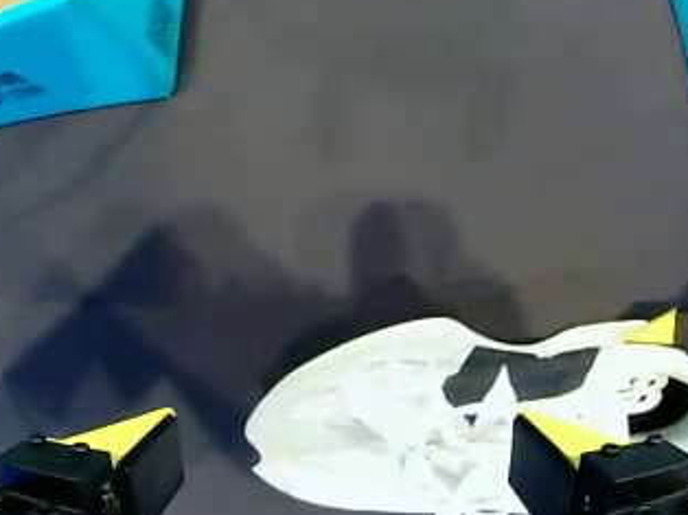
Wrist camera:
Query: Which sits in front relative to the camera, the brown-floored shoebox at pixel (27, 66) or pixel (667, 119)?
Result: The brown-floored shoebox at pixel (27, 66), it seems.
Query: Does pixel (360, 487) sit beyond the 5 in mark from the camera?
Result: Yep.
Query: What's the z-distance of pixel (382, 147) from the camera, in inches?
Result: About 11.5 in from the camera.
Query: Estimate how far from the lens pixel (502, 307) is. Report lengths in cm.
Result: Approximately 29.2 cm.
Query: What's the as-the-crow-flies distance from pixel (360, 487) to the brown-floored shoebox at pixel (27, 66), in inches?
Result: approx 12.0 in
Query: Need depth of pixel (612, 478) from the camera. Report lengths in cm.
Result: Depth: 6.1 cm.
